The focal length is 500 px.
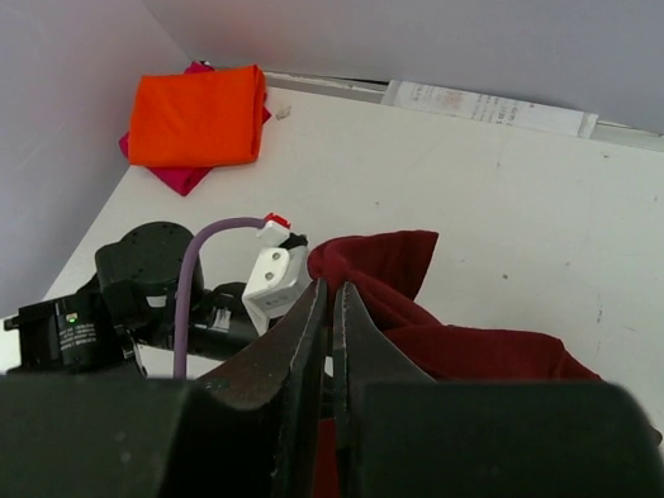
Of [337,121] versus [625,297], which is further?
[337,121]

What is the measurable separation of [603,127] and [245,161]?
538 millimetres

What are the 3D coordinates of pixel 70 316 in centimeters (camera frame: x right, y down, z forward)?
(-20.2, 5.2, 39.1)

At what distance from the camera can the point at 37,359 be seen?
0.369 metres

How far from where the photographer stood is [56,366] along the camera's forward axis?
0.368 m

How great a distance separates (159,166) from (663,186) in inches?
29.60

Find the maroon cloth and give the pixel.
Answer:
(455, 330)

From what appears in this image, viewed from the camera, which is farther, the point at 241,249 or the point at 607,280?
the point at 241,249

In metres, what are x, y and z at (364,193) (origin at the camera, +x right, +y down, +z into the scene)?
(0.048, -0.082, 0.725)

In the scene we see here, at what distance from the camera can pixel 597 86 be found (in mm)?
613

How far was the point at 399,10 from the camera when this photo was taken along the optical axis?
0.657 metres

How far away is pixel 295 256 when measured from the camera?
1.136 ft

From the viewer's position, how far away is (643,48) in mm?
535

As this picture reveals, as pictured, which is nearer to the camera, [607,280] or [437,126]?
[607,280]

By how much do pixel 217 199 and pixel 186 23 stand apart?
1.172ft

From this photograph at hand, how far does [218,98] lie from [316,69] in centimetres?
17.9

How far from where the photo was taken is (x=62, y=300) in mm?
400

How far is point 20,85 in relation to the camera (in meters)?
0.790
